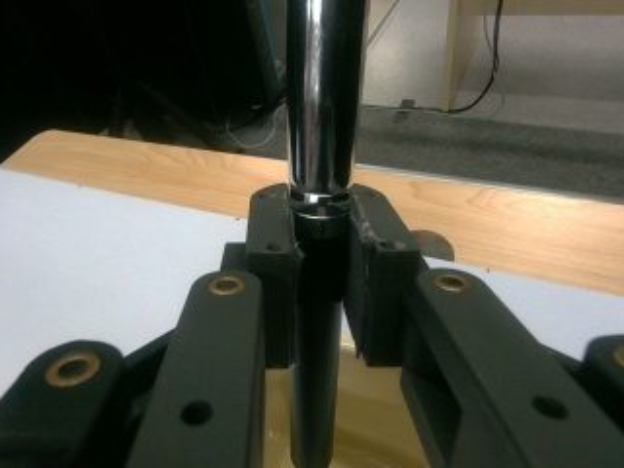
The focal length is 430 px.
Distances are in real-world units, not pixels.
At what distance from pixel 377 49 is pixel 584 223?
72.13 inches

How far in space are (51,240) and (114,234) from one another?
6.8cm

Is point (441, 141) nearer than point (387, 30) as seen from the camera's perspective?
Yes

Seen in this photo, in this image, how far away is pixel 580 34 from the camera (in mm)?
1741

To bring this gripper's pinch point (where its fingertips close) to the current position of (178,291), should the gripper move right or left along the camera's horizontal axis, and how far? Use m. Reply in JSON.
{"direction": "left", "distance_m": 0.106}

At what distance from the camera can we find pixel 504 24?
1.89 meters

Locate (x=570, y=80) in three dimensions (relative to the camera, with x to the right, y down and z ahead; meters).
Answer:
(0.914, -0.544, 1.560)

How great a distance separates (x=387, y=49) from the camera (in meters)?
1.95

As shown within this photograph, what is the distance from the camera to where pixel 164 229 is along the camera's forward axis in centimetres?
37.4

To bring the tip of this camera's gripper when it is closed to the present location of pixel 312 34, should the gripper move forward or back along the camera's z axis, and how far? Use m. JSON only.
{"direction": "back", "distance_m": 0.034}

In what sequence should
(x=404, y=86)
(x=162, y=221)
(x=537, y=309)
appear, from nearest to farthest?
1. (x=537, y=309)
2. (x=162, y=221)
3. (x=404, y=86)

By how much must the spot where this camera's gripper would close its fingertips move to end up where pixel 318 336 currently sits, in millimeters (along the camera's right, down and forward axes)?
(0, 15, -22)

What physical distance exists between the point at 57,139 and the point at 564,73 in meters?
1.70

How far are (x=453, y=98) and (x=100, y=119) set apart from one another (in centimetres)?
124.1

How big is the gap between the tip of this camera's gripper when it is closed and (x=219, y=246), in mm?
250

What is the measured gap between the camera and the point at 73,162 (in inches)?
20.03

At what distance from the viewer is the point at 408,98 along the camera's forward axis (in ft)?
5.47

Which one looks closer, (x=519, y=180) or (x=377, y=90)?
(x=519, y=180)

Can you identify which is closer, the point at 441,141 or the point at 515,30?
the point at 441,141

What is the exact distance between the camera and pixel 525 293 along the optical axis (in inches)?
11.15

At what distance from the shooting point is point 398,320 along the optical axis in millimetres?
80

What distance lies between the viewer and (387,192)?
0.39 m

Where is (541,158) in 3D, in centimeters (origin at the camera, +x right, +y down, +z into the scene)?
(69.7, -23.0, 133.9)

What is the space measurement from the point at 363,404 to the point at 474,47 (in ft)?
6.08

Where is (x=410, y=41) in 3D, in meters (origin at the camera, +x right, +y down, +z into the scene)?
(0.444, -0.874, 1.954)

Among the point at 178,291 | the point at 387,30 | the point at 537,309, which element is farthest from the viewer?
the point at 387,30

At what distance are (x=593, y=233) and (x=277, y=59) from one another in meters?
1.44
